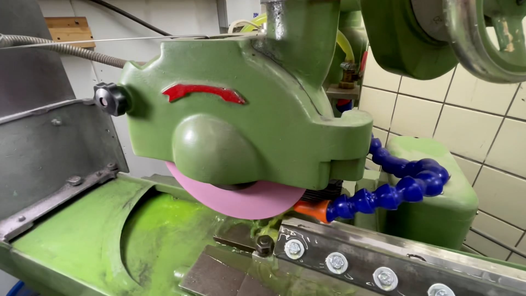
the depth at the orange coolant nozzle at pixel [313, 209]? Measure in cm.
40 centimetres
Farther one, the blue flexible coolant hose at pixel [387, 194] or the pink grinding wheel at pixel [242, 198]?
the pink grinding wheel
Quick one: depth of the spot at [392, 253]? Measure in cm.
38 centimetres
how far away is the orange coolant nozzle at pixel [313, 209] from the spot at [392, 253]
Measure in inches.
4 inches
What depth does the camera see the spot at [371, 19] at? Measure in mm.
338 millimetres
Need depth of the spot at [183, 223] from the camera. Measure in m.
0.54 metres
